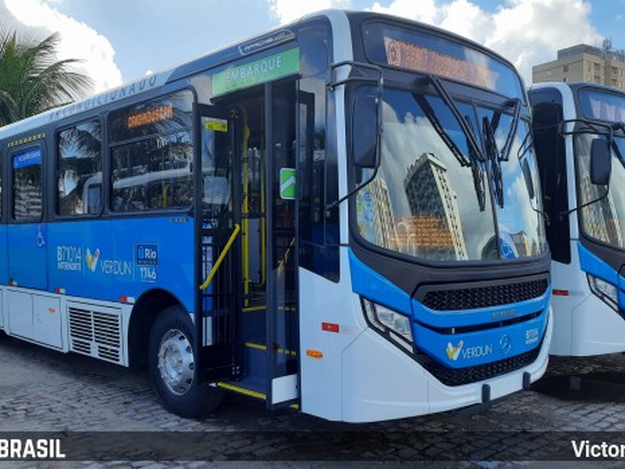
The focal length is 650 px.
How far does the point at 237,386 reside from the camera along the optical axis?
536cm

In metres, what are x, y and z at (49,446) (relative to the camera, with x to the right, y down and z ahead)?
(-2.15, 1.73, 5.25)

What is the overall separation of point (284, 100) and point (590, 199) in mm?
3895

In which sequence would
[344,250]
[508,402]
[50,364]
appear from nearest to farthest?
[344,250]
[508,402]
[50,364]

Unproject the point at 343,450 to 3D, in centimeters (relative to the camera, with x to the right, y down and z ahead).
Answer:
(24, 170, 514)

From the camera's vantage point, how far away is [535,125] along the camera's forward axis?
7.57m

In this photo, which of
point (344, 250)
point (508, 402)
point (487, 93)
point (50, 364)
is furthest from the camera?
point (50, 364)

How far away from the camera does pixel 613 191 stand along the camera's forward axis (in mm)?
7202

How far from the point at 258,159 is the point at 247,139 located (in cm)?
20

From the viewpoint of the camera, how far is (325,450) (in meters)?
5.15

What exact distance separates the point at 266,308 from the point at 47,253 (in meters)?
4.10

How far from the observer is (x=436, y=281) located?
14.7 feet

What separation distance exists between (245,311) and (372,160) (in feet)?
6.81

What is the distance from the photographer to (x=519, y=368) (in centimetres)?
519

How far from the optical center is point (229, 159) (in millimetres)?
5650

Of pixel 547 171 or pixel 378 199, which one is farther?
pixel 547 171

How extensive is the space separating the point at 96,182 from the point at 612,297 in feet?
18.4

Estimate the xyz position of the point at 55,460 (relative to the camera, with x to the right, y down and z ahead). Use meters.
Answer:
(-1.99, 1.75, 4.98)

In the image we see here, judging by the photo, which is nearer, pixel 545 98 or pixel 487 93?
pixel 487 93

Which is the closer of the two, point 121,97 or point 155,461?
point 155,461

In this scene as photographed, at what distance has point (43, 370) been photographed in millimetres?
8202

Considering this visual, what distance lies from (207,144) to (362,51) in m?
1.66

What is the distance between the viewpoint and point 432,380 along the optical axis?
4496 millimetres
